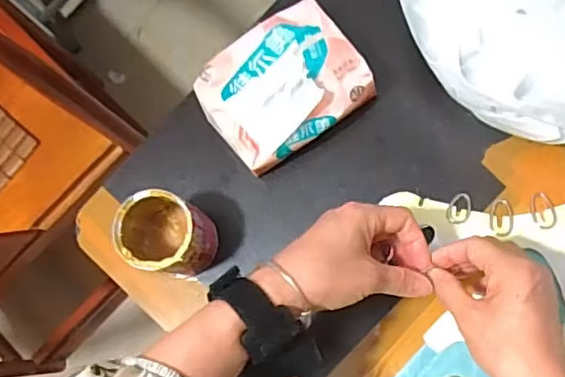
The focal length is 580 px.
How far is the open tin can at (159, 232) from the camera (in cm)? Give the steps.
Edge pixels: (112, 233), (218, 234)
Actual size: about 9.1 cm
Apparent size = sqrt((218 - 112)^2 + (234 - 233)^2) = 106 px
Depth = focal length * actual size / apparent size = 580 * 9.1 / 106 = 49.8 cm
